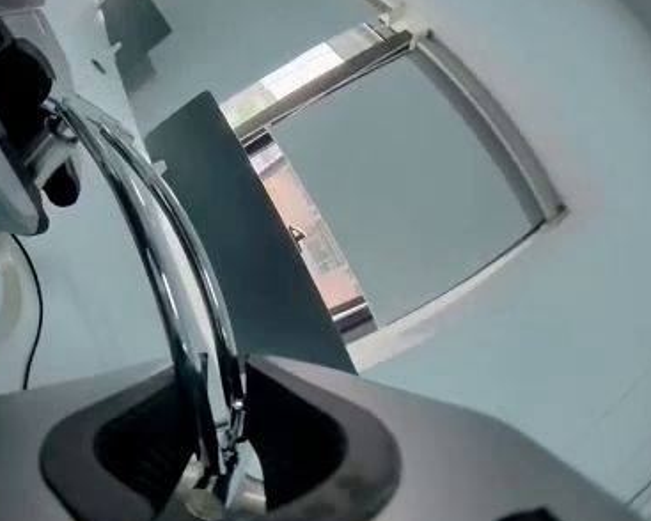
The point at (478, 218) is at a depth of 79 cm.
The z-distance from the camera to the point at (428, 319) is 69 cm.
The picture puts the point at (91, 334) at a depth of 26 cm.
The distance between the lens and the point at (444, 344) is 60 cm.
The real-world distance between the point at (311, 353) and the point at (364, 357) is approximately 19 cm.
The camera sees the point at (437, 261) at a depth of 79 cm.
The point at (364, 357) sits 66 cm from the camera.
The z-distance from the camera to the point at (311, 353) is 53 cm.
